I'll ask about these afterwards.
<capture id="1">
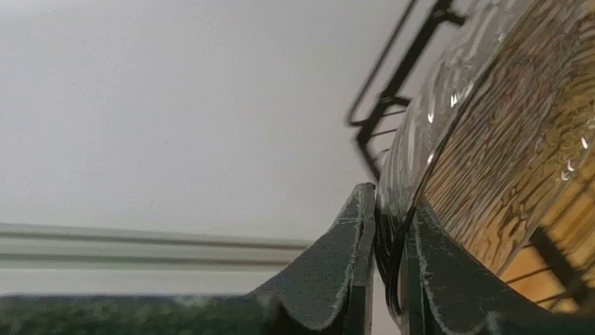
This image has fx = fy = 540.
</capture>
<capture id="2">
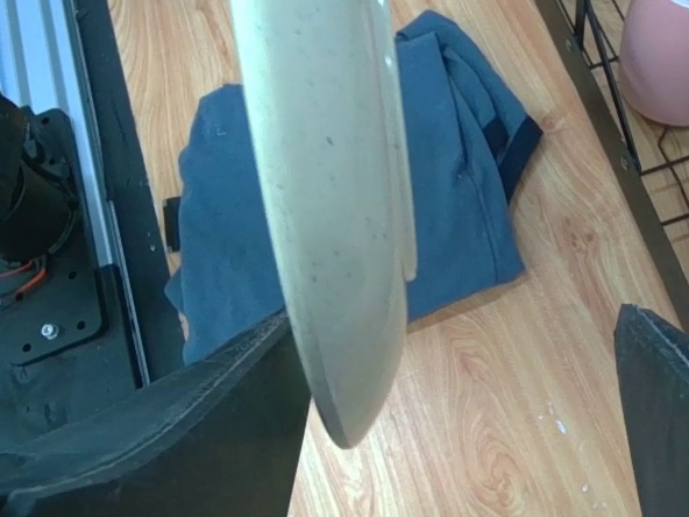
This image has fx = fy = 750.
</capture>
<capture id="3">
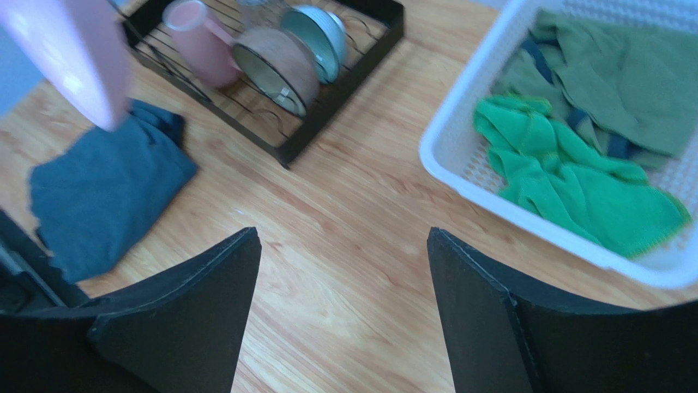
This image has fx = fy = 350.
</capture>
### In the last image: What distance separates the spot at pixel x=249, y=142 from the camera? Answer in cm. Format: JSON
{"value_cm": 53.7}

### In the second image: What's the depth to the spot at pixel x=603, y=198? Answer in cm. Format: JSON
{"value_cm": 48.8}

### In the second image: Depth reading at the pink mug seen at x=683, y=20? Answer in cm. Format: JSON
{"value_cm": 38.7}

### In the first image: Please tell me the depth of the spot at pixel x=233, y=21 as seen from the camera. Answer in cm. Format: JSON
{"value_cm": 51.7}

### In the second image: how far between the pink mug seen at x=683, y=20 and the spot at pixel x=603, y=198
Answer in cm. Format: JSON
{"value_cm": 13.7}

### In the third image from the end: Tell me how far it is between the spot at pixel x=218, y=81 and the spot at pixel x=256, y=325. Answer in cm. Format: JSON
{"value_cm": 53.1}

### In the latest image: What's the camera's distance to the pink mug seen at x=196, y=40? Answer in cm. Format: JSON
{"value_cm": 48.0}

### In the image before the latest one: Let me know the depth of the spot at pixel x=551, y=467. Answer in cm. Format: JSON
{"value_cm": 43.8}

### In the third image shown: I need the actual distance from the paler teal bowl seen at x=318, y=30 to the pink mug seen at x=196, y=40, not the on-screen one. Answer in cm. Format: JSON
{"value_cm": 16.9}

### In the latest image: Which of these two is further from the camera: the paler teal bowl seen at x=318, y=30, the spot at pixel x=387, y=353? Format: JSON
{"value": "paler teal bowl seen at x=318, y=30"}

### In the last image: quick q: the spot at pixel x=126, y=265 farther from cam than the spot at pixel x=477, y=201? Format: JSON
{"value": true}

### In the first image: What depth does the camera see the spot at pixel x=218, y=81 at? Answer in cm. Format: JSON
{"value_cm": 55.1}

